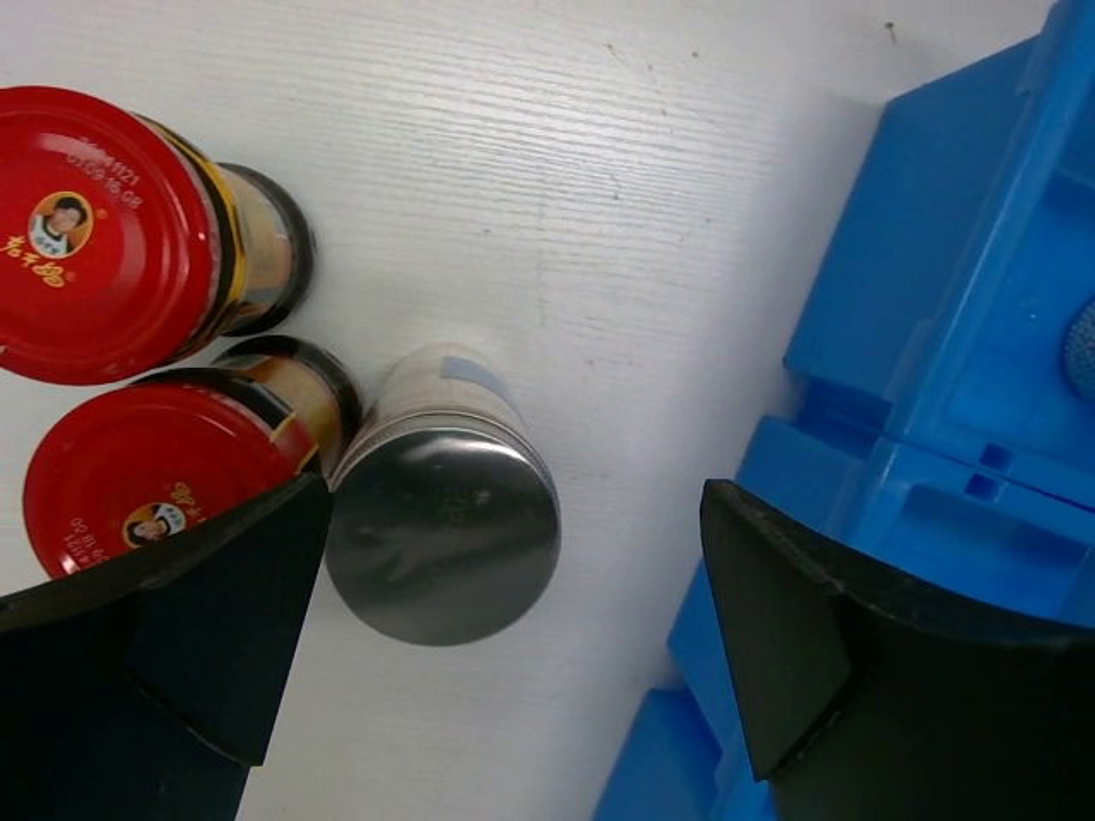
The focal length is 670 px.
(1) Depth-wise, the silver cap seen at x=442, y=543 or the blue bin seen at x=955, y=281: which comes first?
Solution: the silver cap
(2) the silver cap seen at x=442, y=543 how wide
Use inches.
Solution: 2.1 inches
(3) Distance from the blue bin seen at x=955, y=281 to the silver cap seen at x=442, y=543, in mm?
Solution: 175 millimeters
